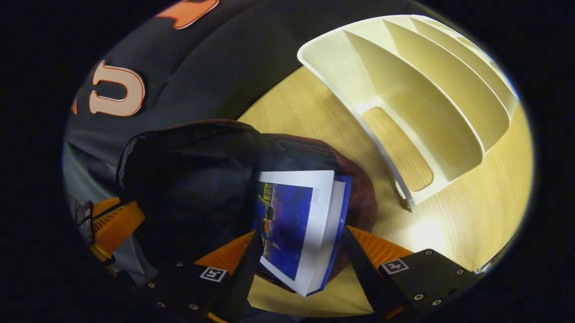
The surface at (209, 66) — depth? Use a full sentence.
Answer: The surface at (209, 66) appears at a camera distance of 31.0 centimeters.
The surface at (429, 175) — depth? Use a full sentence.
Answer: The surface at (429, 175) appears at a camera distance of 17.3 centimeters.
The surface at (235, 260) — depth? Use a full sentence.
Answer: The surface at (235, 260) appears at a camera distance of 8.6 centimeters.
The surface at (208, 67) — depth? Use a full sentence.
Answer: The surface at (208, 67) appears at a camera distance of 31.0 centimeters.
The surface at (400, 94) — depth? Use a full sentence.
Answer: The surface at (400, 94) appears at a camera distance of 18.6 centimeters.
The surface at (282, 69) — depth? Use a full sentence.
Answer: The surface at (282, 69) appears at a camera distance of 43.6 centimeters.
